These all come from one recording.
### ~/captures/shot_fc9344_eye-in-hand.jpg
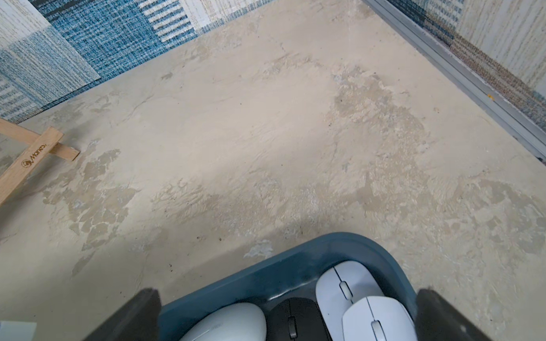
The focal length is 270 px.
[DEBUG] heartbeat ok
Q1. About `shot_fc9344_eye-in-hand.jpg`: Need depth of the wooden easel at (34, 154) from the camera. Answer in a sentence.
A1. The range from the camera to the wooden easel at (34, 154) is 39.6cm.

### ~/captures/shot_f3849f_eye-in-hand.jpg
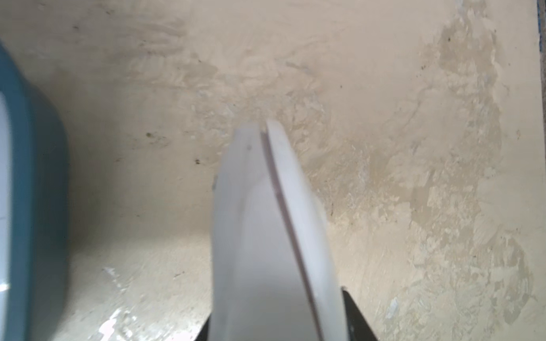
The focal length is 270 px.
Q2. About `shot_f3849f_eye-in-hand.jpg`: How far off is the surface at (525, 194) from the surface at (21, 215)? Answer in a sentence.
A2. A straight line from the surface at (21, 215) to the surface at (525, 194) would be 37.4cm long.

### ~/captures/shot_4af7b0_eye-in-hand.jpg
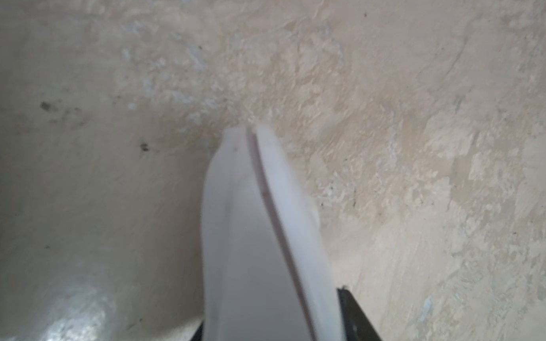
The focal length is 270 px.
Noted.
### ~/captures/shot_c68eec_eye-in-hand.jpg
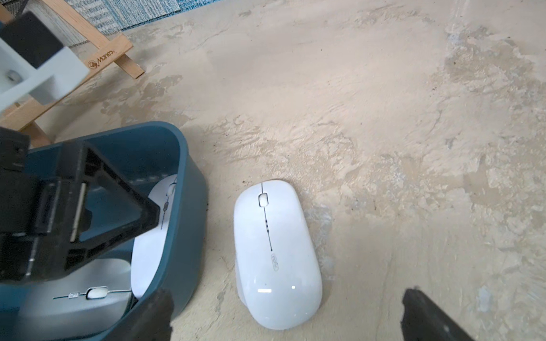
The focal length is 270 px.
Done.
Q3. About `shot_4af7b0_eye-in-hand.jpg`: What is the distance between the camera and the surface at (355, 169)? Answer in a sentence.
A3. From where the picture was taken, the surface at (355, 169) is about 13.3cm away.

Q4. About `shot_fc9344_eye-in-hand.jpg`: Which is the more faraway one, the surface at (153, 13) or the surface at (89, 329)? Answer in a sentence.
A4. Comparing how far the surface at (153, 13) and the surface at (89, 329) are from the camera, the farther is the surface at (153, 13).

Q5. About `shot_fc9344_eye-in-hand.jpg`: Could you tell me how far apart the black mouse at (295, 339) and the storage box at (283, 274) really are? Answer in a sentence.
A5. The distance from the black mouse at (295, 339) to the storage box at (283, 274) is 5.0cm.

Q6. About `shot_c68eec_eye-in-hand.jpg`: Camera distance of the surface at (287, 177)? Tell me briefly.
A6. From the lens, the surface at (287, 177) is about 26.2cm away.

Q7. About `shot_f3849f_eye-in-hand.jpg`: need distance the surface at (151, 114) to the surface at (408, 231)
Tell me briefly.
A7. Straight-line distance, the surface at (151, 114) to the surface at (408, 231): 20.2cm.

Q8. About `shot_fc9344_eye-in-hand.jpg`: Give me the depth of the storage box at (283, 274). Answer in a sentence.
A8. Measured from the camera, the storage box at (283, 274) is 25.5cm away.

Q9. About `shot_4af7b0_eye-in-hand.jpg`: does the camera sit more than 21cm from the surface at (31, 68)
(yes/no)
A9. no

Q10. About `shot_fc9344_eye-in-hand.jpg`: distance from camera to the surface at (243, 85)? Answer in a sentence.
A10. The camera sees the surface at (243, 85) at a depth of 43.2cm.

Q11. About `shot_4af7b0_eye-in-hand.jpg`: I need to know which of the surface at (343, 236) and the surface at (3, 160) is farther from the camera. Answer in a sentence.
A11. When the surface at (343, 236) and the surface at (3, 160) are compared by camera distance, the farther is the surface at (343, 236).

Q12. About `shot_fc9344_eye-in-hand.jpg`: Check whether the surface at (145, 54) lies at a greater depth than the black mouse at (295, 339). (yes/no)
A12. yes

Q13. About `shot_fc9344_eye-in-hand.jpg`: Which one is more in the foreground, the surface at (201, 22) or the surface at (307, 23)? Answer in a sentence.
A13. The nearer to the camera, of the surface at (201, 22) and the surface at (307, 23), is the surface at (307, 23).

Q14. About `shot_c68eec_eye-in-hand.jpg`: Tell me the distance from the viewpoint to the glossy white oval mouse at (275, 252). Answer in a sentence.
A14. The distance between the lens and the glossy white oval mouse at (275, 252) is 19.7cm.

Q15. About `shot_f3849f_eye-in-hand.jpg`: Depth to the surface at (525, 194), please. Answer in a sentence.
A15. The picture puts the surface at (525, 194) at a depth of 25.9cm.

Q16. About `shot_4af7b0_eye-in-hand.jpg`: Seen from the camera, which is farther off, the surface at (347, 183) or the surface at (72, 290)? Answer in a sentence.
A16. Looking at the surface at (347, 183) and the surface at (72, 290), the one further back is the surface at (347, 183).

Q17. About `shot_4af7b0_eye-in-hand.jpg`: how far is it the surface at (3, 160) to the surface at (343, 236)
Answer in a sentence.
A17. The vector from the surface at (3, 160) to the surface at (343, 236) has a length of 13.2cm.

